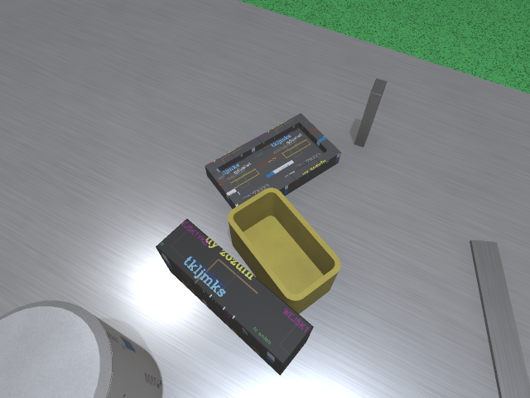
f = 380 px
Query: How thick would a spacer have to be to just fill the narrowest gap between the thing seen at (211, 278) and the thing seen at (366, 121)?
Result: 17.8 cm
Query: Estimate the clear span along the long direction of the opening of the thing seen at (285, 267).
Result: 7.7 cm
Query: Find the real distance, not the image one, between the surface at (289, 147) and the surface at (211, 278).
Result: 16.2 cm
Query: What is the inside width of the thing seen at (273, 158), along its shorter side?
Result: 4.3 cm
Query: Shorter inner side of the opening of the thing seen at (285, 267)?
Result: 4.0 cm
